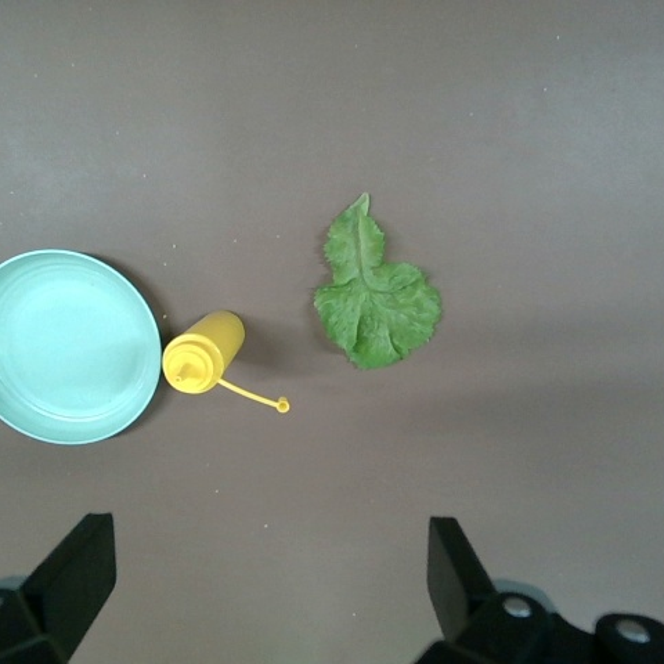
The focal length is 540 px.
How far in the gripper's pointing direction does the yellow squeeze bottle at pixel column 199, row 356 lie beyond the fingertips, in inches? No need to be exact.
Looks like 9 inches.
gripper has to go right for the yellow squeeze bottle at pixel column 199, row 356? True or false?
false
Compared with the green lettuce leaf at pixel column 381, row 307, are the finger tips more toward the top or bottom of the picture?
The finger tips are closer to the bottom edge than the green lettuce leaf at pixel column 381, row 307.
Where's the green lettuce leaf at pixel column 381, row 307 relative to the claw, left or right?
Right!
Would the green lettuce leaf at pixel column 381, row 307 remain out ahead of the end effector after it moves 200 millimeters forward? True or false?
true
